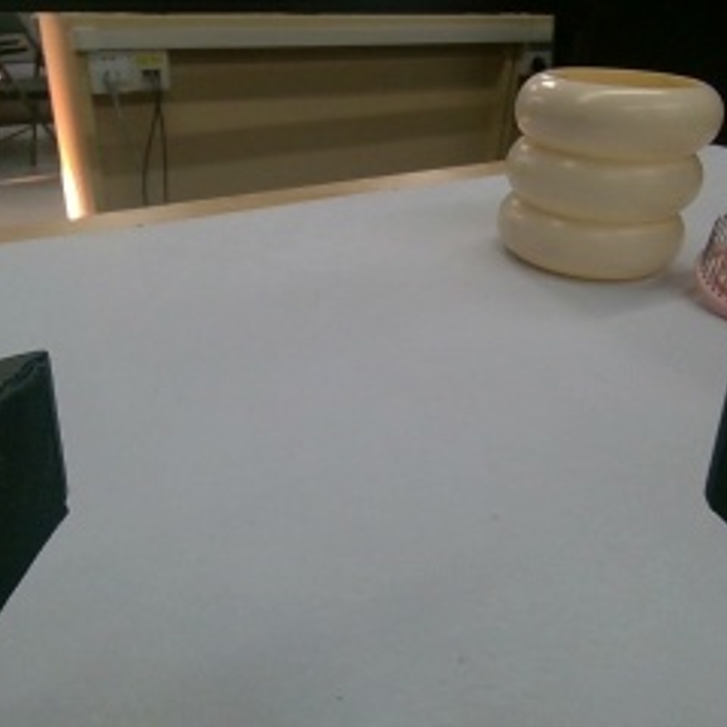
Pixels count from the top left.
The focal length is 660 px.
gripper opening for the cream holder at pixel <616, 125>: 9.9 cm
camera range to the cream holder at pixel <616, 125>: 31.7 cm
